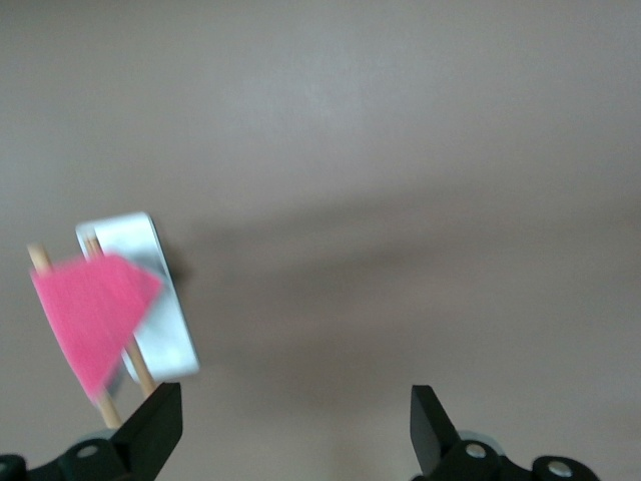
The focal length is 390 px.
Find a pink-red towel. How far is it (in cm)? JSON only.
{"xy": [96, 300], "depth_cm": 42.8}
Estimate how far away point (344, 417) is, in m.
0.60
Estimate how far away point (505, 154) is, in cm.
49.7
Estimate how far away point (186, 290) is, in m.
0.55
